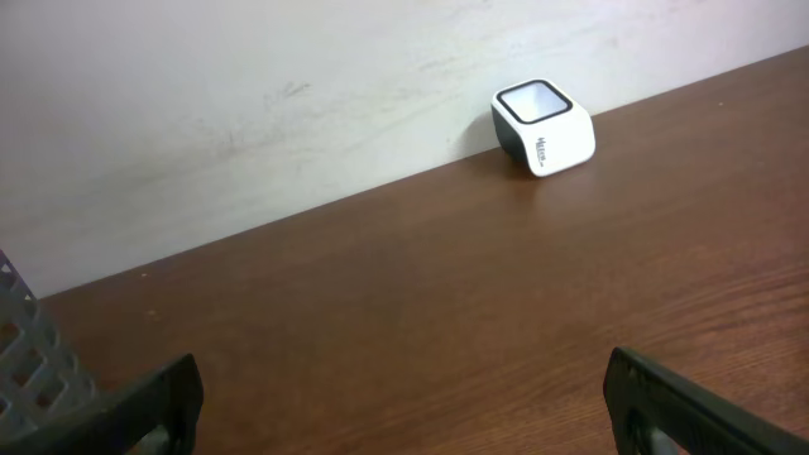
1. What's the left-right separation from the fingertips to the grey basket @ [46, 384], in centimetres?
Left 21.6 cm.
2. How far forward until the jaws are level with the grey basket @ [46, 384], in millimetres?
About 107 mm.
